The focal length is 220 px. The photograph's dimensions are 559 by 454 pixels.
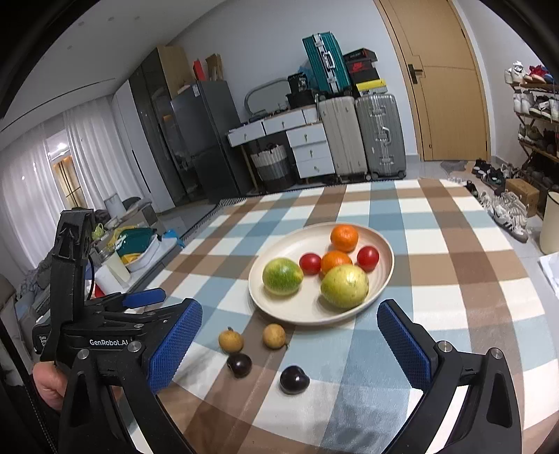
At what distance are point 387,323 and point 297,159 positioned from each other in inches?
88.84

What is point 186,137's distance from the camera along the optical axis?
2342 mm

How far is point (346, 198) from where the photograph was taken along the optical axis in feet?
1.77

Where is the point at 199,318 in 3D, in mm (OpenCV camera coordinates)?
(-47, 40, 100)

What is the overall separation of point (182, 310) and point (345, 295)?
180 mm

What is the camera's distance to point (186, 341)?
0.08m

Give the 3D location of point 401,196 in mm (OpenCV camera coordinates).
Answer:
(273, -110, 466)

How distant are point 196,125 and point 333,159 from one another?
1692mm

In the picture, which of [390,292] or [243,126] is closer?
[390,292]

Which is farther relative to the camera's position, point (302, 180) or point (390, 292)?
point (302, 180)

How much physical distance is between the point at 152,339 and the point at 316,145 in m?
2.21

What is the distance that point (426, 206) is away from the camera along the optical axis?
0.40 meters

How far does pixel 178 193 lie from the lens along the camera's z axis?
316.4 centimetres

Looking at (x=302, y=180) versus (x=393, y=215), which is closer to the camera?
(x=393, y=215)

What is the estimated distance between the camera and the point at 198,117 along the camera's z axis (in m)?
2.10

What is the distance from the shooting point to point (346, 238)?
0.33 metres

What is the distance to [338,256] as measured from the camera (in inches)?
11.31

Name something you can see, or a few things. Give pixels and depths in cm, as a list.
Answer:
- cream plate (300, 244): 39.7 cm
